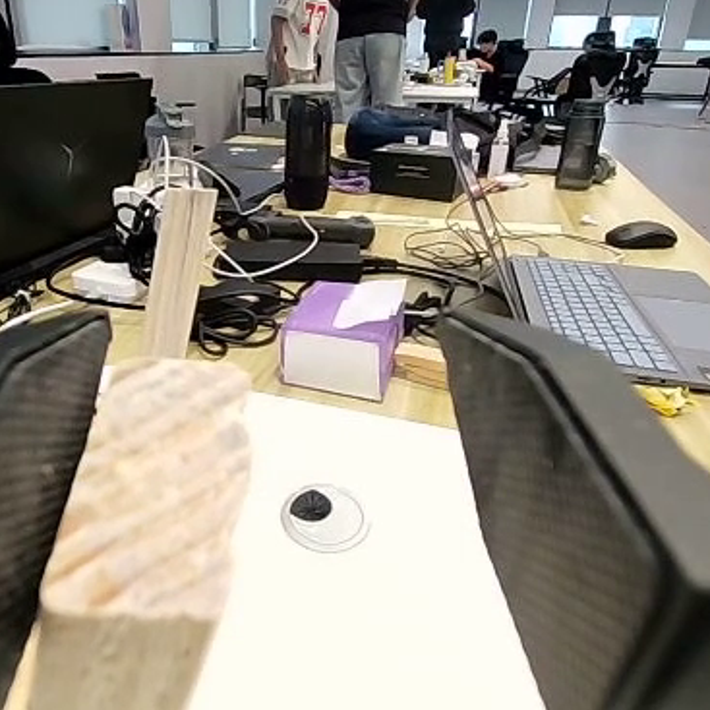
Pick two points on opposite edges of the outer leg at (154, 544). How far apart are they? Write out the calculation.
Actual size: about 2.4 cm
Opposite edges: (59, 528), (233, 559)
Size in pixels = sqrt((233 - 59)^2 + (559 - 528)^2) = 177 px
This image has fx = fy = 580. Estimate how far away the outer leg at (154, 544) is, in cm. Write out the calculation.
Distance from the camera = focal length * actual size / size in pixels = 580 * 2.4 / 177 = 7.9 cm
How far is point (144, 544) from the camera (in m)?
0.076
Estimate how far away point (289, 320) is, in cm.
54.7
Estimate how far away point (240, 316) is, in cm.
64.2
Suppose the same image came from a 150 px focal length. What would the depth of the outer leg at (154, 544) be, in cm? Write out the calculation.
Distance from the camera = focal length * actual size / size in pixels = 150 * 2.4 / 177 = 2.0 cm
